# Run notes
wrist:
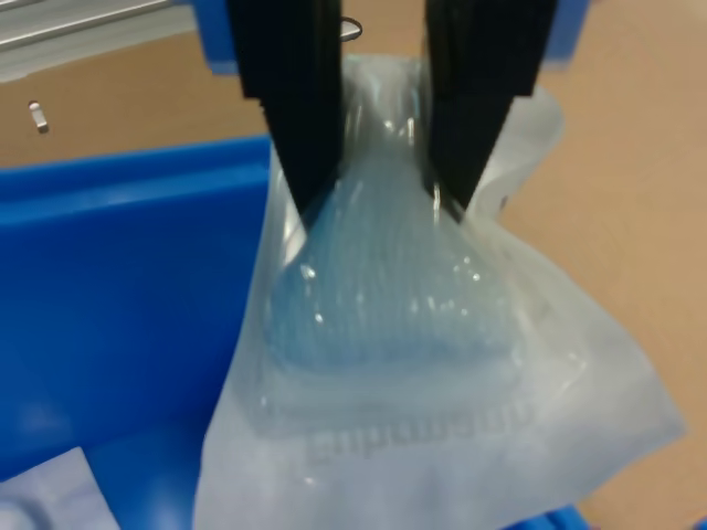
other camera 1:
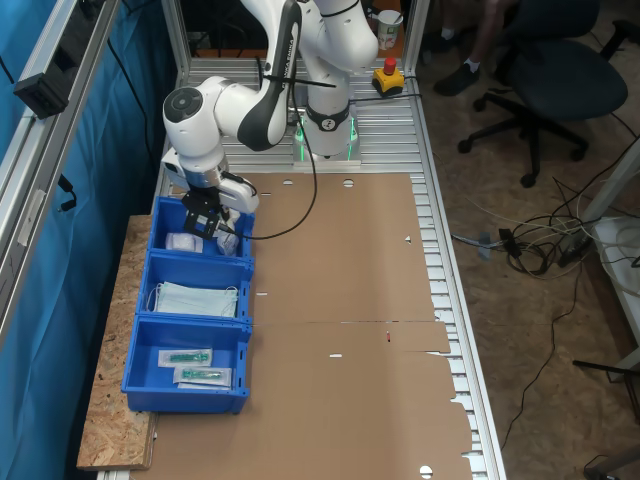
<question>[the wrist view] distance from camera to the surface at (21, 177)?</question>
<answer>14.9 centimetres.</answer>
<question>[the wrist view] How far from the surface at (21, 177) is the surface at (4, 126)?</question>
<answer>24.7 centimetres.</answer>
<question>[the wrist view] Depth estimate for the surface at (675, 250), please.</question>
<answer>33.6 centimetres.</answer>
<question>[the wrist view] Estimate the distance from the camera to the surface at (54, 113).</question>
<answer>37.0 centimetres.</answer>
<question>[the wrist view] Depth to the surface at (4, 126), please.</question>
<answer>36.2 centimetres.</answer>
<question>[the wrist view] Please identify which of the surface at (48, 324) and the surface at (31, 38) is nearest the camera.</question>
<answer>The surface at (48, 324).</answer>
